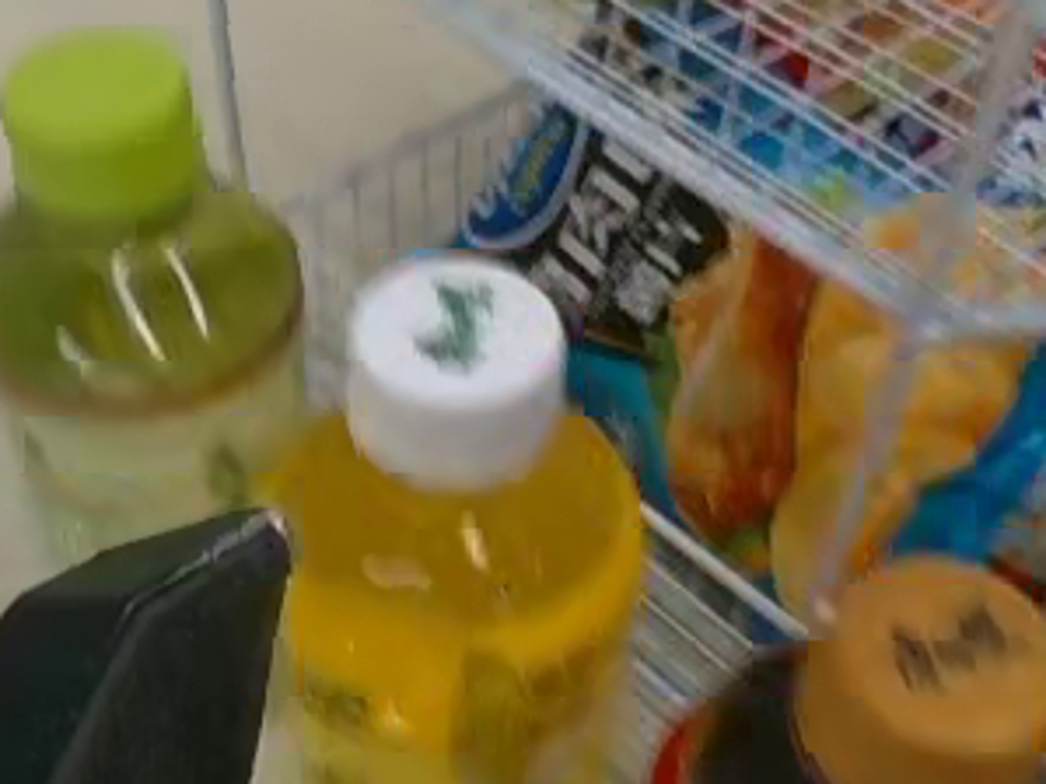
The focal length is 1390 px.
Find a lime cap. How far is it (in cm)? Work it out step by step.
Pixel: (99, 117)
Edge pixels: (79, 28), (121, 220)
Apparent size = √((121 - 79)² + (220 - 28)²) = 197 px
True size ≈ 3.2 cm
Depth = focal length · true size / apparent size = 1390 · 3.2 / 197 = 22.6 cm
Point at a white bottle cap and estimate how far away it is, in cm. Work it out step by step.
Pixel: (449, 344)
Edge pixels: (456, 257), (456, 488)
Apparent size = 488 - 257 = 231 px
True size ≈ 3.3 cm
Depth = focal length · true size / apparent size = 1390 · 3.3 / 231 = 19.9 cm
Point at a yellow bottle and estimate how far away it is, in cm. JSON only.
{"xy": [467, 519], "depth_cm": 19.7}
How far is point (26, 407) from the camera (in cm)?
22.9
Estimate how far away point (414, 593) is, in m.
0.20
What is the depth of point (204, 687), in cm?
8.3
